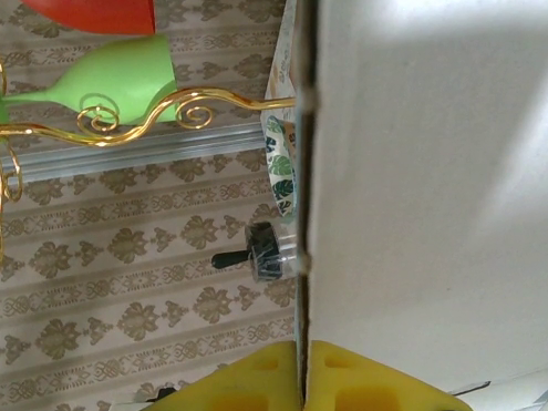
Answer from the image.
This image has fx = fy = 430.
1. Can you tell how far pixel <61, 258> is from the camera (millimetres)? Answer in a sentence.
Looking through the camera, pixel <61, 258> is about 809 millimetres away.
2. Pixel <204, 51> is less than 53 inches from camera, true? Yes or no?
yes
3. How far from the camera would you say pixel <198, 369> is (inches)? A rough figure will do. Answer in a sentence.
In camera coordinates, pixel <198, 369> has a depth of 31 inches.
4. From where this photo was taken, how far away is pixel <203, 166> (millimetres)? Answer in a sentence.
The camera sees pixel <203, 166> at a depth of 893 millimetres.
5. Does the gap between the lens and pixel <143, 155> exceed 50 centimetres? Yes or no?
yes
